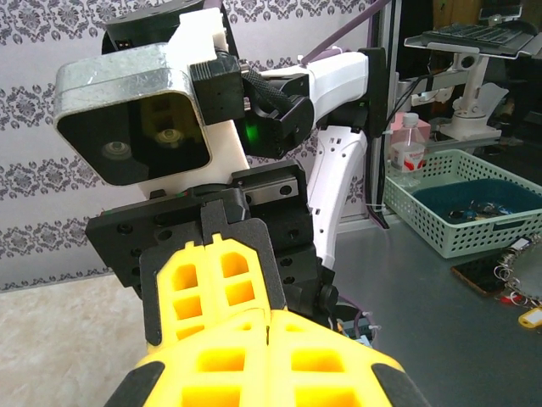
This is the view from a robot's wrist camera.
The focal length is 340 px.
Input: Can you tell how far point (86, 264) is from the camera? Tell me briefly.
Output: Point (86, 264) sits 74.2 centimeters from the camera.
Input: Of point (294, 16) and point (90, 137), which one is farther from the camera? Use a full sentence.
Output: Measured from the camera, the farther of point (90, 137) and point (294, 16) is point (294, 16).
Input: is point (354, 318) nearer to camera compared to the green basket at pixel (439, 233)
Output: Yes.
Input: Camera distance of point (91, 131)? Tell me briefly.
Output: The image puts point (91, 131) at a depth of 10.1 centimeters.
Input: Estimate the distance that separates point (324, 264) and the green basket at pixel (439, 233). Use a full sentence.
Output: The distance of point (324, 264) from the green basket at pixel (439, 233) is about 33.0 centimeters.
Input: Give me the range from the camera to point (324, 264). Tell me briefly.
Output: The distance between the lens and point (324, 264) is 42.6 centimeters.
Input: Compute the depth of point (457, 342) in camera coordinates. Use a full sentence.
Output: From the viewpoint of this photo, point (457, 342) is 48.0 centimeters away.
